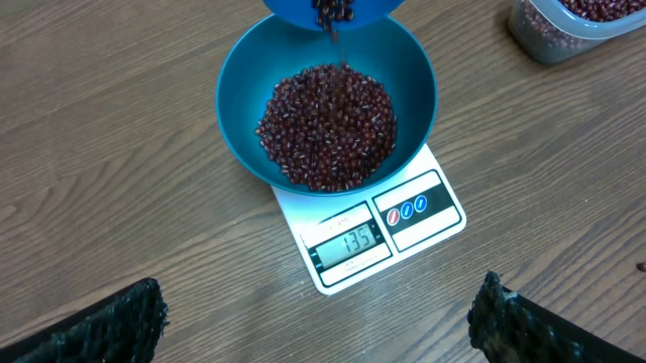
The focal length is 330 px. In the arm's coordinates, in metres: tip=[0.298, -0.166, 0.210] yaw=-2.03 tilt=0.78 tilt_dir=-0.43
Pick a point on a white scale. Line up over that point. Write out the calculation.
White scale: at (359, 231)
Going straight down, the gripper lands at: (328, 294)
Error right in the image ~ 0.028 m
Error up in the image ~ 0.055 m
Image right, in the arm's axes = (cos(yaw), sin(yaw)) = (cos(-2.03), sin(-2.03)) = (-0.443, -0.896)
Image up, in the arm's axes = (-sin(yaw), cos(yaw)) = (0.896, -0.443)
Move = error right * image right + error up * image up = 0.028 * (-0.443, -0.896) + 0.055 * (0.896, -0.443) = (0.037, -0.049) m
Target = tip + move = (0.298, -0.166) + (0.037, -0.049) = (0.335, -0.215) m
Length of the move = sqrt(0.037**2 + (-0.049)**2) = 0.061 m
Lined up already (within 0.02 m)? 0.061 >= 0.02, so no
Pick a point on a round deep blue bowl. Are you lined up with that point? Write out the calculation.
Round deep blue bowl: at (279, 48)
Going straight down, the gripper lands at: (328, 294)
Error right in the image ~ -0.045 m
Error up in the image ~ 0.209 m
Image right, in the arm's axes = (cos(yaw), sin(yaw)) = (cos(-2.03), sin(-2.03)) = (-0.443, -0.896)
Image up, in the arm's axes = (-sin(yaw), cos(yaw)) = (0.896, -0.443)
Move = error right * image right + error up * image up = -0.045 * (-0.443, -0.896) + 0.209 * (0.896, -0.443) = (0.207, -0.052) m
Target = tip + move = (0.298, -0.166) + (0.207, -0.052) = (0.505, -0.218) m
Length of the move = sqrt(0.207**2 + (-0.052)**2) = 0.213 m
Lined up (within 0.02 m)? 0.213 >= 0.02, so no
